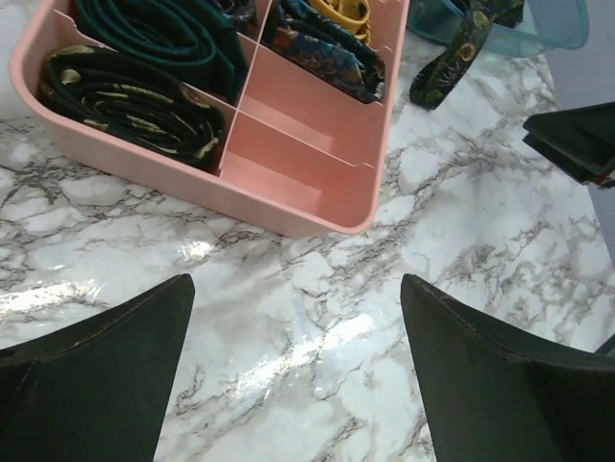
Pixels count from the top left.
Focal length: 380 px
Say whether the arm needs to shift left or right to align with the fabric at (103, 89).
Answer:
left
does the pink tray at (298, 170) fall within 4 in of gripper tips
Answer:
No
How far away along the pointing direction is the fabric at (103, 89) from the gripper fingertips in inches? Roughly is fine.
Answer:
6
